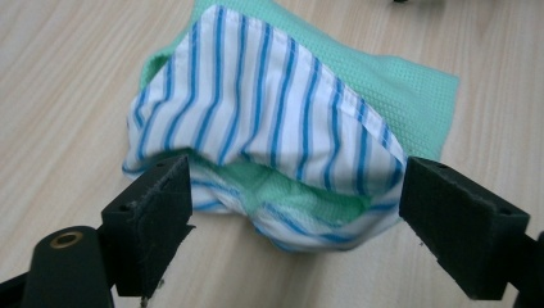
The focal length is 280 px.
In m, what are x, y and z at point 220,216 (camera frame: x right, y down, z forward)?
(-0.028, 0.033, 0.150)

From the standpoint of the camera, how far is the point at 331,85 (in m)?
0.13

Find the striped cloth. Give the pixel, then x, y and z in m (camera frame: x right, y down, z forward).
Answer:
[270,109], at (-0.001, -0.020, 0.129)

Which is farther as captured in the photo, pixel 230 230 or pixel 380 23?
pixel 380 23

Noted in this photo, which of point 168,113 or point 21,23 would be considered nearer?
point 168,113

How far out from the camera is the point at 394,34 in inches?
7.75

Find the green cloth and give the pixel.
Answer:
(411, 90)

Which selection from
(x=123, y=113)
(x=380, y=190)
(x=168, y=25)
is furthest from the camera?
(x=168, y=25)

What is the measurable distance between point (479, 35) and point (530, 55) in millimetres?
37

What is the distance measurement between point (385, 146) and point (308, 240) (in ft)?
0.18

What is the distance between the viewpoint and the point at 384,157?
3.96 inches

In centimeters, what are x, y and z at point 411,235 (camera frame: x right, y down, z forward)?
(7.6, 4.4, 15.2)

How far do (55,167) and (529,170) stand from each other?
277 mm

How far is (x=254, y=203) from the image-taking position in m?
0.14

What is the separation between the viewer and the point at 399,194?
99 mm

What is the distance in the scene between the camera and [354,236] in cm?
12.7

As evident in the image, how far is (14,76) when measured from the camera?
0.562 feet

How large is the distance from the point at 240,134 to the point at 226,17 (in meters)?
0.06

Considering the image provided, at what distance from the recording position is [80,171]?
6.05 inches
